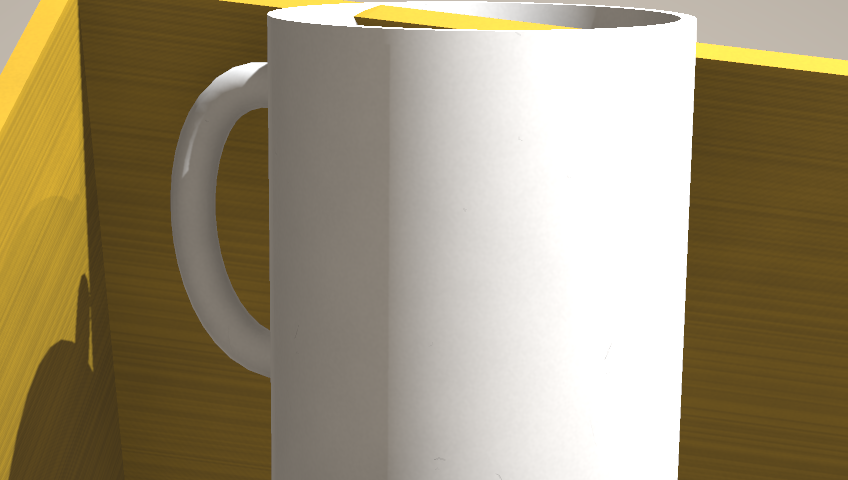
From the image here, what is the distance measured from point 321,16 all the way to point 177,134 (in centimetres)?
5.4

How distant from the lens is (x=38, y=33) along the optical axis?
1.117 feet

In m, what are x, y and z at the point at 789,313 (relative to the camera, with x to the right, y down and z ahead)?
(0.087, 0.017, 0.392)

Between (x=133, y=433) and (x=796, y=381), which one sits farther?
(x=133, y=433)

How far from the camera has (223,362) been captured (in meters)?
0.428

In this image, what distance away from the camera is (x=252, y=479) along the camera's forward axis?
0.458m

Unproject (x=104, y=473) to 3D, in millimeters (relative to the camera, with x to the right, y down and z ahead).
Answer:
(-85, 62, 439)

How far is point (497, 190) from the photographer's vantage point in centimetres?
28.8

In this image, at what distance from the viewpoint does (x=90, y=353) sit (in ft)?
1.337

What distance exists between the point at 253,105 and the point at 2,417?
0.274 ft

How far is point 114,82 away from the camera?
371 millimetres

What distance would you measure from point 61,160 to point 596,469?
0.138 meters

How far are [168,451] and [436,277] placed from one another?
185mm

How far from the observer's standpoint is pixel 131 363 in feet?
1.419

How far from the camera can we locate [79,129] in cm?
37.2

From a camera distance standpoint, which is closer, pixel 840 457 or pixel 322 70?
pixel 322 70

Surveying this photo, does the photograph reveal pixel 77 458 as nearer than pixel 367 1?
Yes
